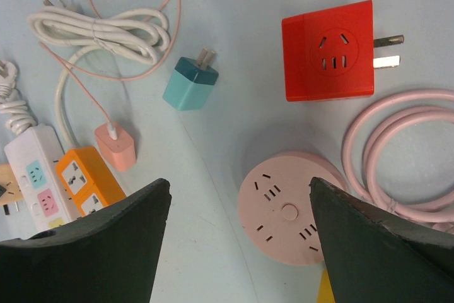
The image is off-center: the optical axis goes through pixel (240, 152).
- camera frame (x right, y down, z forward): where is the white power strip relative to the fingertip point, in inches?
= (-10.8, -0.7, 8.3)
- how far is the pink plug adapter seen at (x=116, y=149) from the camera along each axis (x right, y down, z forward)? give three numbers in inches.
= (-5.2, -0.1, 11.4)
